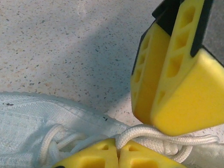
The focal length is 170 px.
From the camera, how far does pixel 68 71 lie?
0.206 metres

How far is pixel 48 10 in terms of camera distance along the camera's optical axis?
280 millimetres

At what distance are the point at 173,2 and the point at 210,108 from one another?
78mm

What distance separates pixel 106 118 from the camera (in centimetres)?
14.6

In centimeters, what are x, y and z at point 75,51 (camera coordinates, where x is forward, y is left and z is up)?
(23.0, 5.0, 4.4)

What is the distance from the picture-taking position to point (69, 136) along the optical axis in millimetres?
115

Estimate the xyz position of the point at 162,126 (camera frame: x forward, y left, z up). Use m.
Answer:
(0.075, -0.023, -0.019)

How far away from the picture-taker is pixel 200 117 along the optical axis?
0.219ft

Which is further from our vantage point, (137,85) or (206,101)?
(137,85)

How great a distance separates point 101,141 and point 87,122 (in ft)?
0.181

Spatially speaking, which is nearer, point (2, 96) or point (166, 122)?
point (166, 122)

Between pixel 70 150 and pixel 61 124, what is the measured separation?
28 mm

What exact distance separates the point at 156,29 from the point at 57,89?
0.411 ft

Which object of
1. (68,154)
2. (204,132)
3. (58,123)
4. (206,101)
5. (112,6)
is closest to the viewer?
(206,101)

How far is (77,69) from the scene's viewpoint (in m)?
0.211

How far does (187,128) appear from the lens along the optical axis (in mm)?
72

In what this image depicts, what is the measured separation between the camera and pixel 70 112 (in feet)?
0.464
